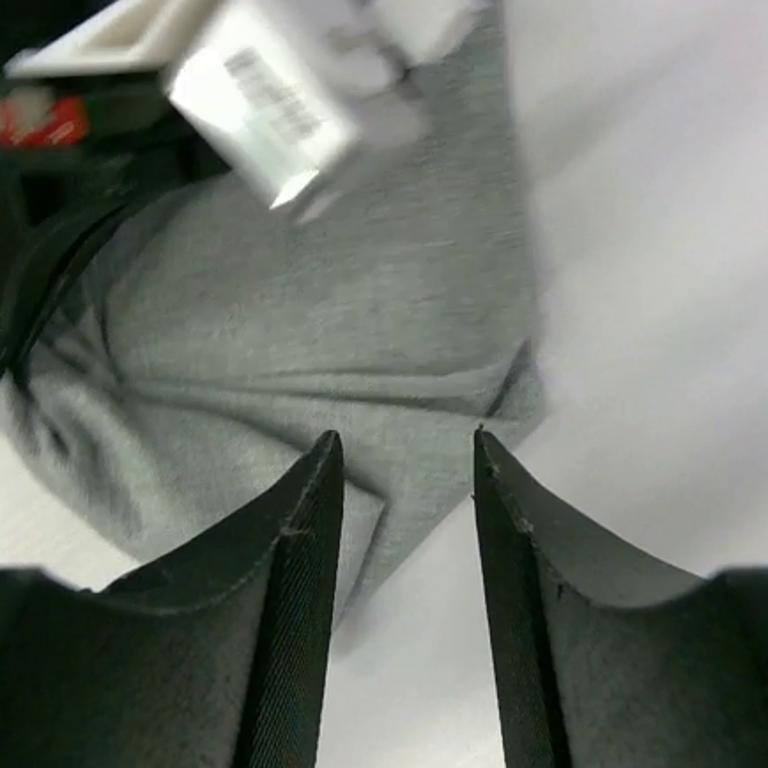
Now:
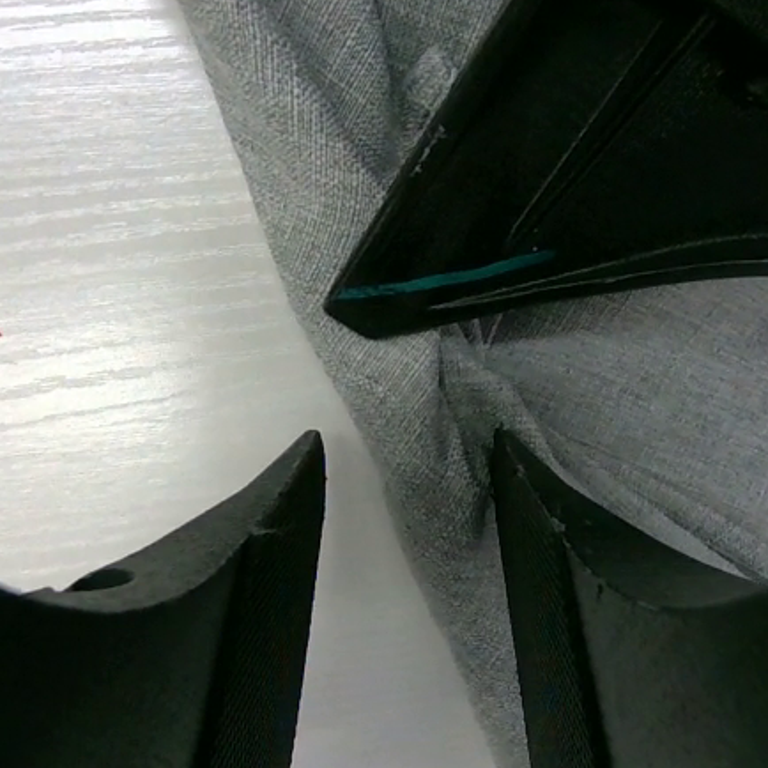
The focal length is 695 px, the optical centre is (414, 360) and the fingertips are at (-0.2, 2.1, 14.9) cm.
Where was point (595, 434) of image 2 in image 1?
[221, 370]
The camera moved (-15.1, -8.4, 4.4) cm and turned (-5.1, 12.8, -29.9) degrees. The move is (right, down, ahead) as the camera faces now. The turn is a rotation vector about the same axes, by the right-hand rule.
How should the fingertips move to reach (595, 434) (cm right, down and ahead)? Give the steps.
Same point in image 1: (221, 370)
Lens distortion: small
Corrected for the turn = (221, 370) rotated by (5.1, -12.8, 29.9) degrees = (85, 159)
Disparity in x = 85 - 595 = -510 px
Pixels from centre = 85 - 414 = -329 px
Depth = (focal length * move right - pixels from centre * move ahead) / disparity = (695 * (-15.1) - (-329) * 4.4) / (-510) = (-10494.5 - (-1447.6)) / (-510) = -9046.9 / (-510) = 17.7 cm
Right of the camera = (x - centre x) * depth / focal length = (595 - 414) * 17.7 / 695 = 4.6 cm
Down from the camera = (y - centre y) * depth / focal length = (434 - 360) * 17.7 / 695 = 1.9 cm
From the fingertips = (right, down, depth) - fingertips = (4.6, 1.9, 17.7) - (-0.2, 2.1, 14.9) = (4.8, -0.2, 2.8) cm
Between the fingers? no
